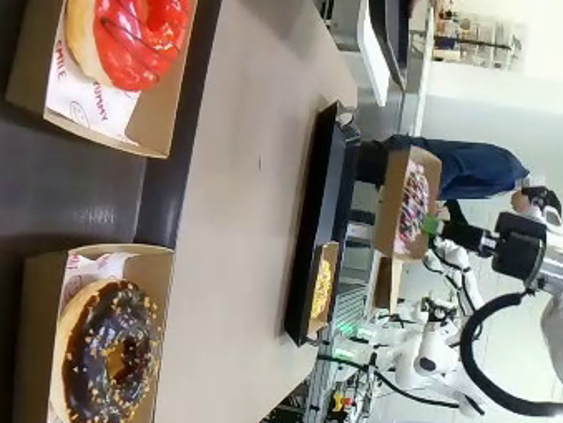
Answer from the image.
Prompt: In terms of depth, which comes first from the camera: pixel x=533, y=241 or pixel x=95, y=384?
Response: pixel x=95, y=384

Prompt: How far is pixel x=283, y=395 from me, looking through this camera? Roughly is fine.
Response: 941 mm

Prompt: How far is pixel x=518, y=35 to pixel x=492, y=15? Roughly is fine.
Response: 293 mm

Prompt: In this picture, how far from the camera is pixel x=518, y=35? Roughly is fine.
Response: 4566 mm

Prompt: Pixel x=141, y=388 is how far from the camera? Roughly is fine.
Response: 368 mm

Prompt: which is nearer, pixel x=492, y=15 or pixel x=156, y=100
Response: pixel x=156, y=100

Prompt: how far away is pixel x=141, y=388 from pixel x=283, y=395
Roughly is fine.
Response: 608 mm

